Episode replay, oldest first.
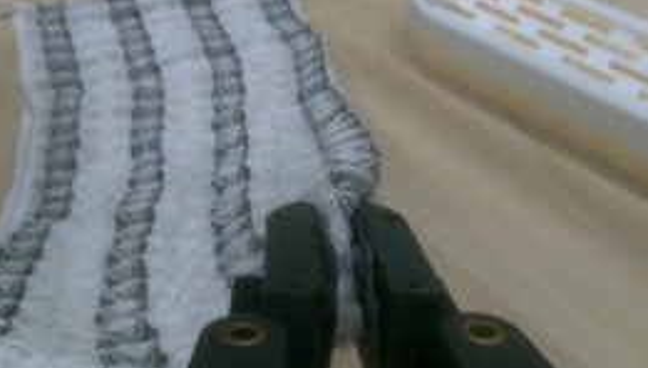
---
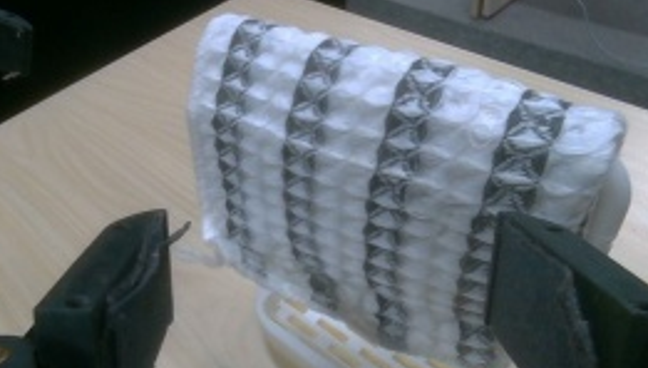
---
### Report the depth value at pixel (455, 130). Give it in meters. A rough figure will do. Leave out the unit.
0.15

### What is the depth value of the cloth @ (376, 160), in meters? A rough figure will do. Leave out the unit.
0.17

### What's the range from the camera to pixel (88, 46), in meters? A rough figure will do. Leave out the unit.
1.18

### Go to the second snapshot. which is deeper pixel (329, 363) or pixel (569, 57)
pixel (569, 57)

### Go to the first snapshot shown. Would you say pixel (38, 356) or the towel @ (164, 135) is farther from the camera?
towel @ (164, 135)

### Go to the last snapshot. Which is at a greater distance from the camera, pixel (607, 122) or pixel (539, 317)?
pixel (607, 122)

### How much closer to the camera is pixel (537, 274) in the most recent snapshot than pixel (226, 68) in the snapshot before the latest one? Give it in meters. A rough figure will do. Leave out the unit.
0.15

